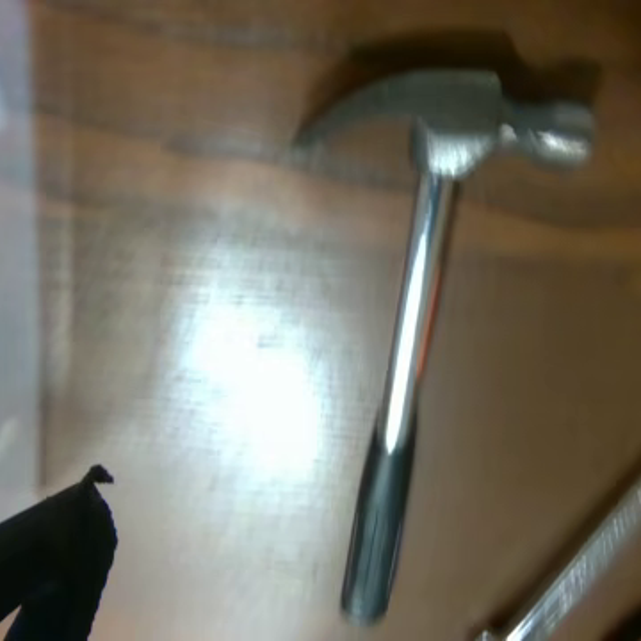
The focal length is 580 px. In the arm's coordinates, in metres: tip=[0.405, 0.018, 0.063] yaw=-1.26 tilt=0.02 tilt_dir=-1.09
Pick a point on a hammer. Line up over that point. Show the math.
Hammer: pixel (408, 340)
Spot straight below the gripper: (378, 331)
Gap right in the picture ≈ 0.009 m
Gap up in the picture ≈ -0.003 m
Picture right, in the arm's axes = (cos(yaw), sin(yaw)) = (cos(-1.26), sin(-1.26)) = (0.306, -0.952)
Picture up, in the arm's axes = (-sin(yaw), cos(yaw)) = (0.952, 0.306)
Move = gap right · picture right + gap up · picture up = 0.009 · (0.306, -0.952) + (-0.003) · (0.952, 0.306) = (0.000, -0.009) m
New position = tip + move = (0.405, 0.018) + (0.000, -0.009) = (0.405, 0.009) m
Length of the move = √(0.000² + (-0.009)²) = 0.009 m
Lined up already (within 0.02 m)? 0.009 < 0.02, so yes
